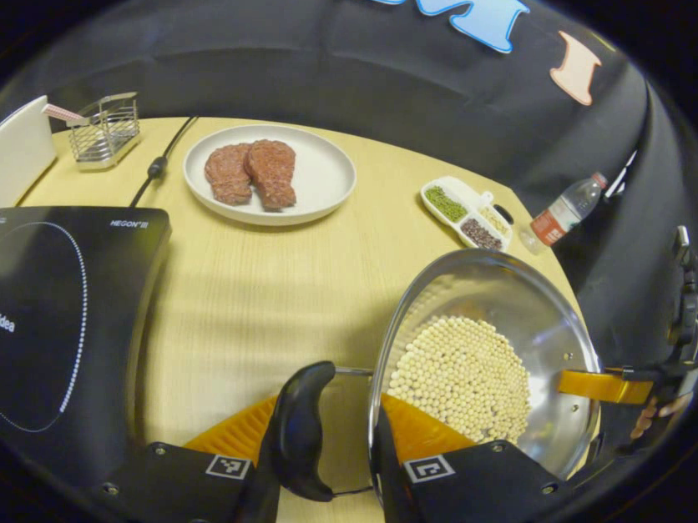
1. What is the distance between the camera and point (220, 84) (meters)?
About 0.348 meters from the camera.
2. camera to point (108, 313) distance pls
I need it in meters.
The camera is 0.114 meters from point (108, 313).
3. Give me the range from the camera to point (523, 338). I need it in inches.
Estimated at 9.2 inches.
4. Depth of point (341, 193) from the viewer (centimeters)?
It's 31.2 centimeters away.
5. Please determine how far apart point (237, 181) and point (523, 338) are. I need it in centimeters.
36.9 centimeters
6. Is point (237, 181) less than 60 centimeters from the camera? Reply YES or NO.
YES
